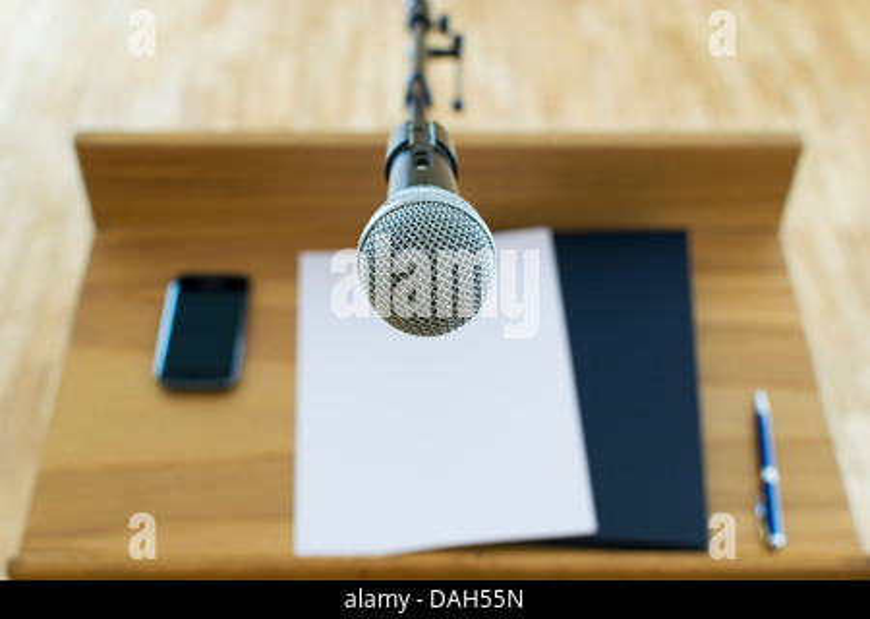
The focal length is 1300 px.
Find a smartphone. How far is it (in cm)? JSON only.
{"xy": [202, 331], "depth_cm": 102.7}
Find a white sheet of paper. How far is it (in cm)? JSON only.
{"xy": [437, 426], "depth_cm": 97.3}
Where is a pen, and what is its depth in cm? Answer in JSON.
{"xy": [768, 476], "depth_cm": 94.6}
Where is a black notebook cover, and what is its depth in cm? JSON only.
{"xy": [637, 383], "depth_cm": 99.0}
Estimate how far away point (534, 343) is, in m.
1.008
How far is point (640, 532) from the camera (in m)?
0.923
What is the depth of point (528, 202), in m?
1.067
